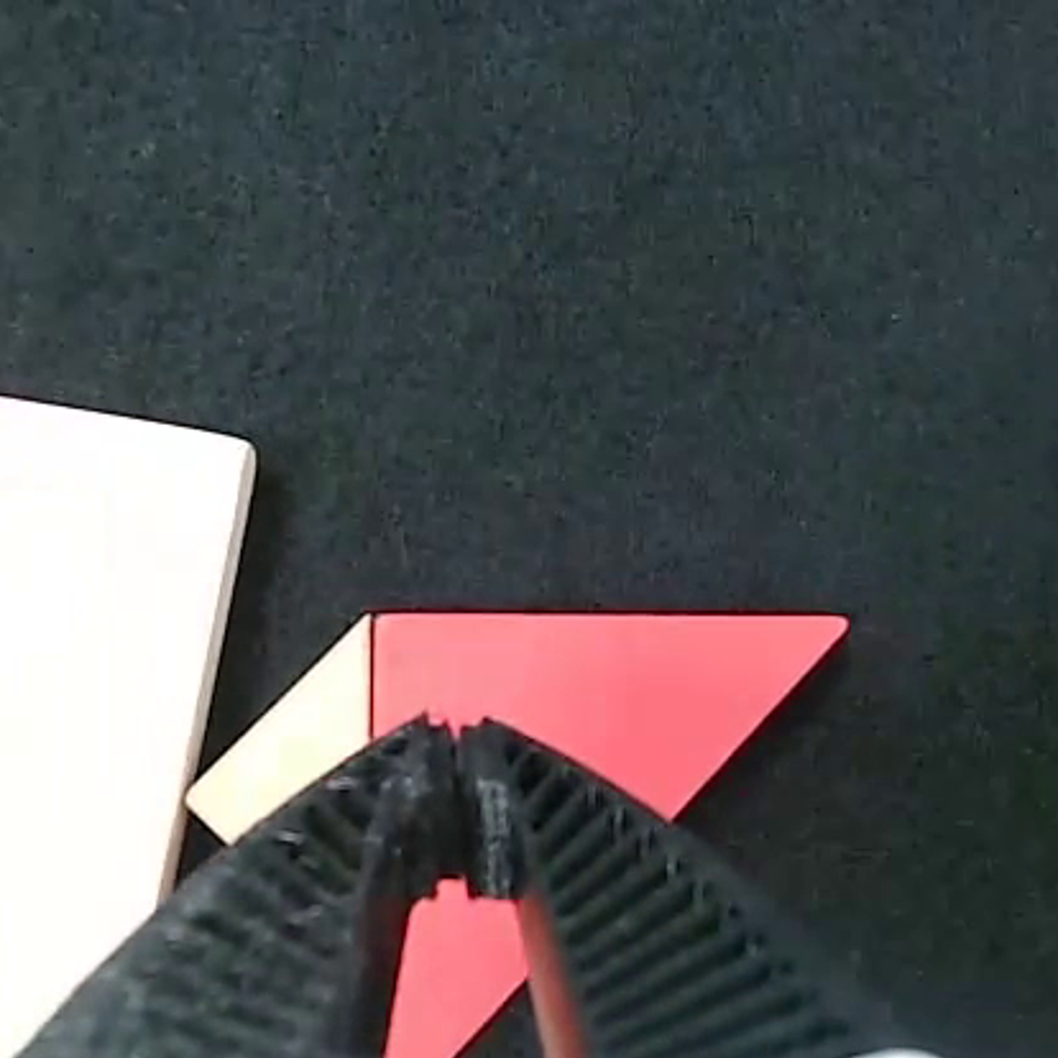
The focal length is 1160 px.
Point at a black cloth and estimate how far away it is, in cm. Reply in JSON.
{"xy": [949, 320], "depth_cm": 18.3}
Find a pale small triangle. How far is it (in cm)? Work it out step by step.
Position in the image: (318, 721)
Edges: (214, 829), (369, 673)
Size in pixels = sqrt((369 - 214)^2 + (829 - 673)^2) = 220 px
Physical size: about 3.0 cm
Depth = focal length * physical size / size in pixels = 1160 * 3.0 / 220 = 15.8 cm
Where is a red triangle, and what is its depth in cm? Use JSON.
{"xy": [647, 696], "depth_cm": 16.6}
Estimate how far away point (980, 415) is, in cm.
18.1
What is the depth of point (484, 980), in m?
0.158
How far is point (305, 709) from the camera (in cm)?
16.3
